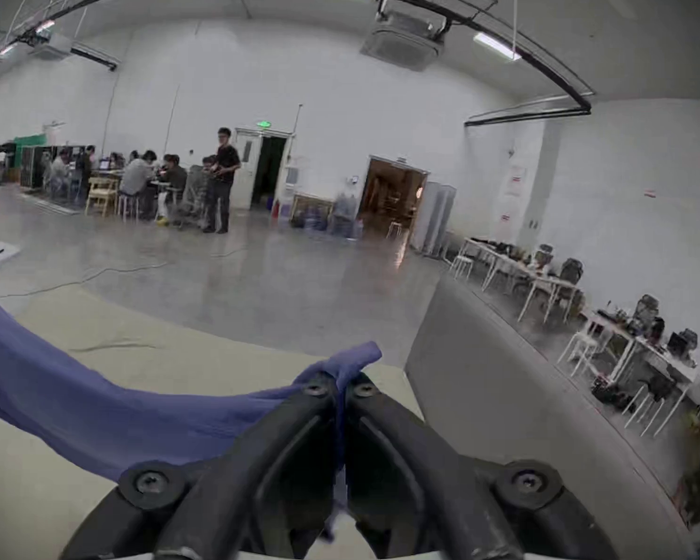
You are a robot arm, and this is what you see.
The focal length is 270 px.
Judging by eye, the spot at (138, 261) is 243 cm from the camera.
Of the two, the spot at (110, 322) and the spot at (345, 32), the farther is the spot at (345, 32).
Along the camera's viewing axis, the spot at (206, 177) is 394 cm out.
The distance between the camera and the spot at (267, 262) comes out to 359 cm.
